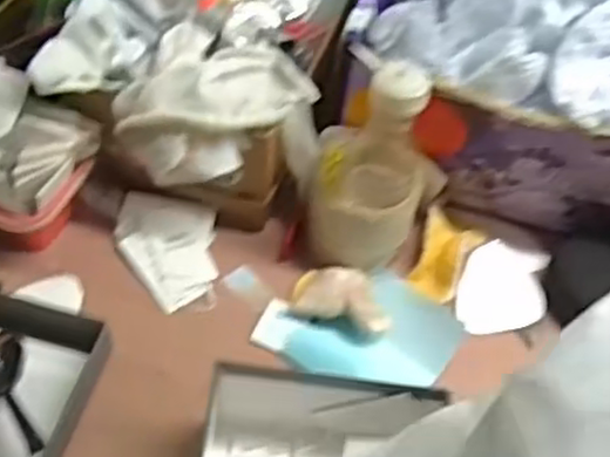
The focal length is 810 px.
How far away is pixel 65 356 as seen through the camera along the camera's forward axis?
58.2 centimetres

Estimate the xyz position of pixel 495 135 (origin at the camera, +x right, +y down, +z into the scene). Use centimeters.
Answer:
(14.9, -7.3, 65.3)

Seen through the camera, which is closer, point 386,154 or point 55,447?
point 55,447

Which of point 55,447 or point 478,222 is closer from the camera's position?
point 55,447

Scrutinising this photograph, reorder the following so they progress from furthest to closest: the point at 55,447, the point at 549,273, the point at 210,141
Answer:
the point at 549,273
the point at 210,141
the point at 55,447

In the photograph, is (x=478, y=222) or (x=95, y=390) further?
(x=478, y=222)

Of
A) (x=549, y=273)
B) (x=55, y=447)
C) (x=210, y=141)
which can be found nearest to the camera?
(x=55, y=447)

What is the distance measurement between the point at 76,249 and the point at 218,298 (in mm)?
128

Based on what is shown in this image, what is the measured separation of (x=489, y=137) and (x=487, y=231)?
91 mm

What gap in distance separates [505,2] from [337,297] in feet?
0.869

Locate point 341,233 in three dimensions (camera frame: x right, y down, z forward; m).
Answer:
(0.029, 0.005, 0.666)

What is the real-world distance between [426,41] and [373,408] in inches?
11.58

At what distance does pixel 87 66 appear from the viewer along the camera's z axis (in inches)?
24.84

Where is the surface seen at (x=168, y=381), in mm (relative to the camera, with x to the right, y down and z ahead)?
(-104, 116, 606)

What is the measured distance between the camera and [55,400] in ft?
1.818

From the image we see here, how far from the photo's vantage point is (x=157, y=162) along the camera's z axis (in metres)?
0.627

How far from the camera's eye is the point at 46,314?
0.583m

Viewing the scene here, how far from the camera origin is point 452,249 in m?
0.682

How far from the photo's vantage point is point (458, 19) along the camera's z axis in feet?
2.241

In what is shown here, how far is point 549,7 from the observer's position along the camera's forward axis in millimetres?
644

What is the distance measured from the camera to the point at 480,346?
0.624 m

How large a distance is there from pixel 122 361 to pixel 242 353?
3.65 inches

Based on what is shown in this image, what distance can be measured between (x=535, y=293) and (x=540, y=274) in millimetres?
19
